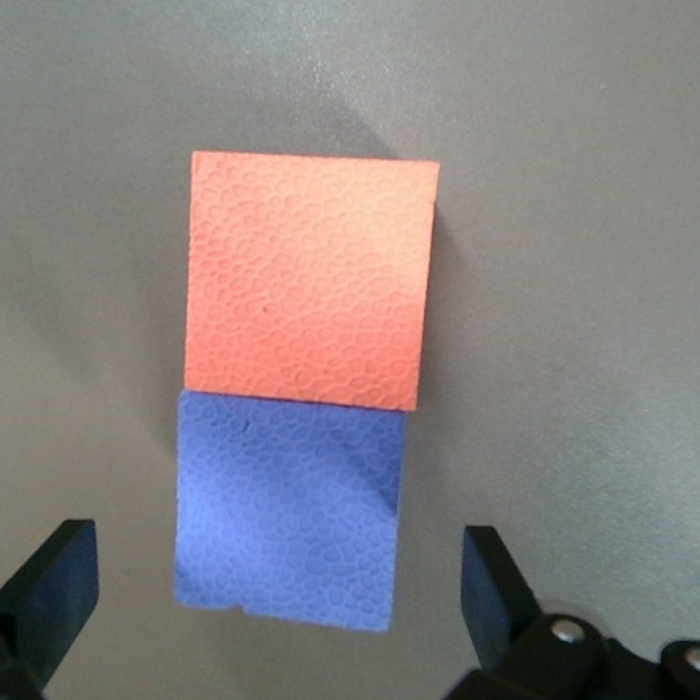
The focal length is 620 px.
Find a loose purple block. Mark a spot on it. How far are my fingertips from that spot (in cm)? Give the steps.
Where the fingertips would meet: pixel (280, 556), depth ≈ 16.4 cm
Loose purple block: pixel (289, 511), depth ≈ 16.0 cm
Forward = object depth - fingertip depth = 16.0 - 16.4 = -0.4 cm
Right of the fingertips ≈ 0.3 cm
Down from the fingertips ≈ -1.3 cm
Distance = sqrt(forward^2 + right^2 + down^2) = sqrt((-0.4)^2 + 0.3^2 + (-1.3)^2) = 1.4 cm
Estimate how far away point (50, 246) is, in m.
0.223
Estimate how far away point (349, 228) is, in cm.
14.8
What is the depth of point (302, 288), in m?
0.151
